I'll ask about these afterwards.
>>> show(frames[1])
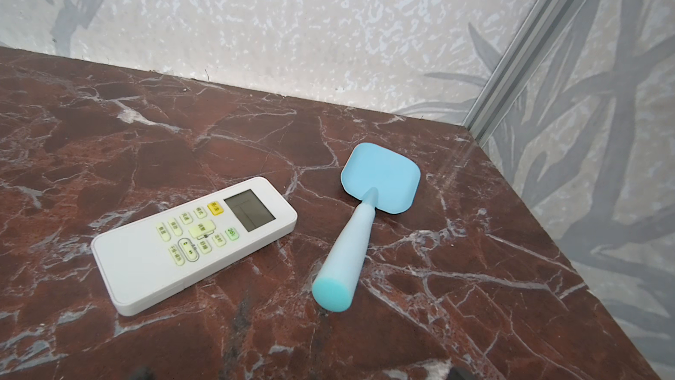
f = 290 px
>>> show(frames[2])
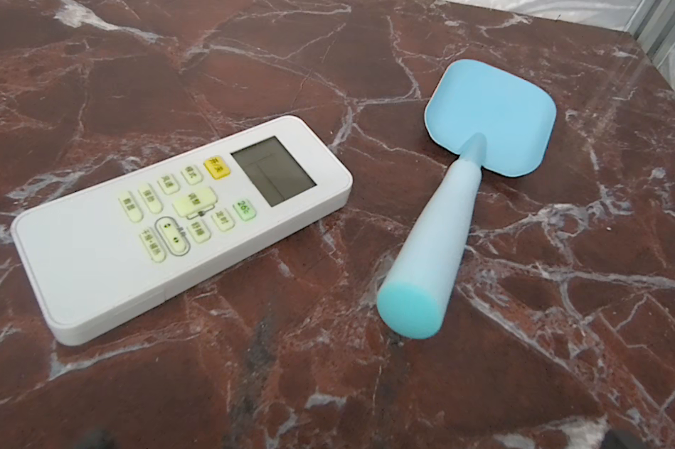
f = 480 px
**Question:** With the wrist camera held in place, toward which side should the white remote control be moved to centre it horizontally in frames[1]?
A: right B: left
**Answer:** A

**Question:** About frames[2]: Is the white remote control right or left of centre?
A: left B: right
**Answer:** A

